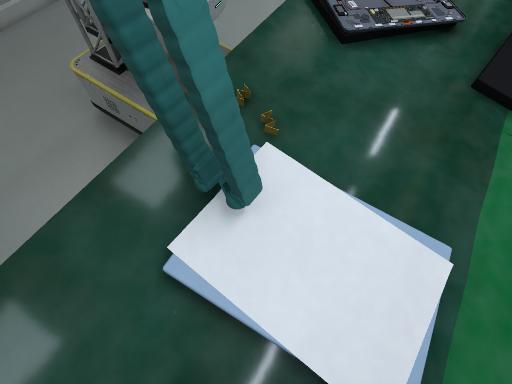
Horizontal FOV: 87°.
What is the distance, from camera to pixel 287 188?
37.5 cm

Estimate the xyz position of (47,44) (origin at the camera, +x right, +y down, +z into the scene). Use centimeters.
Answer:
(-119.4, -84.5, 155.5)

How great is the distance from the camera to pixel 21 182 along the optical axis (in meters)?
1.175

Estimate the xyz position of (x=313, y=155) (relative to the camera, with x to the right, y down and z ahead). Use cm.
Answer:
(9.1, -5.8, 43.0)

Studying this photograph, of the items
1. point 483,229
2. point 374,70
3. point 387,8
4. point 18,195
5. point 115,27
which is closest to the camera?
point 115,27

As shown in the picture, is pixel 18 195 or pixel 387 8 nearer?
pixel 387 8

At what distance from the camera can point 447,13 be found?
59.7 cm

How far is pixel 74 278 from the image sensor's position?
32.4 centimetres

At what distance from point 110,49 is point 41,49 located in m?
0.867

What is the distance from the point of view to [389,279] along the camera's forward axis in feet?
1.084

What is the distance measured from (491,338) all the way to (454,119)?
35.5 centimetres

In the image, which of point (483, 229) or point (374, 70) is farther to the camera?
point (374, 70)

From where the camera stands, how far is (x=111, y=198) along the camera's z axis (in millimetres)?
372

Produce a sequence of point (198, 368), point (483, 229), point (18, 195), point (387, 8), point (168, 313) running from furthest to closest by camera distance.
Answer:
point (18, 195)
point (387, 8)
point (483, 229)
point (168, 313)
point (198, 368)

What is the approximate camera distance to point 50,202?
1146mm

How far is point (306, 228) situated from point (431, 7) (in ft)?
2.016

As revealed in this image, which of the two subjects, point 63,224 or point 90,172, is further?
point 90,172

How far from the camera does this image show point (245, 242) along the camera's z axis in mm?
337

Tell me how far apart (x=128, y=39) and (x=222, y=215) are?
0.210 m

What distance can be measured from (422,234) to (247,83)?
1.209 ft

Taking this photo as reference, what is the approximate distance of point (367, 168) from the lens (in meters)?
0.427

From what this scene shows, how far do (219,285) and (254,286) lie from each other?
0.040 meters

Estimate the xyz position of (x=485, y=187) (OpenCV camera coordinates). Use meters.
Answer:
(0.363, -0.007, 0.429)
